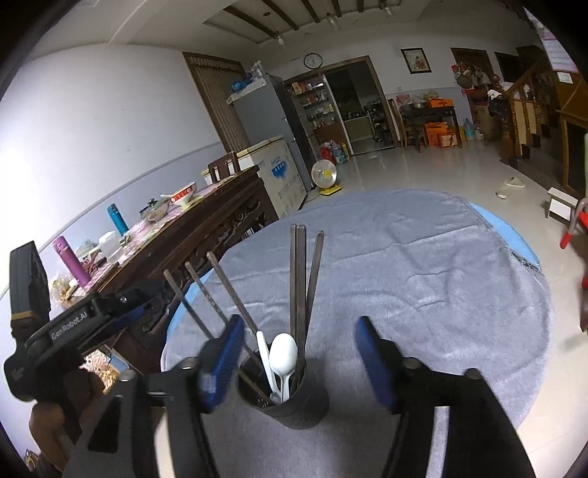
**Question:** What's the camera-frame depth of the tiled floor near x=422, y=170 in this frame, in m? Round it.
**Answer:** Roughly 2.3 m.

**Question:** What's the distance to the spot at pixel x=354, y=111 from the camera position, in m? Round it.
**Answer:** 3.8 m or so.

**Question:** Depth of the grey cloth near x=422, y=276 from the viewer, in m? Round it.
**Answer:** About 0.4 m.

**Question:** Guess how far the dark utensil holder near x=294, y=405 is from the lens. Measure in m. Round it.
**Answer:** Around 0.2 m.

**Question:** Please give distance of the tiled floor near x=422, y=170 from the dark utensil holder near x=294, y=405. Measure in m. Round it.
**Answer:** About 2.9 m.

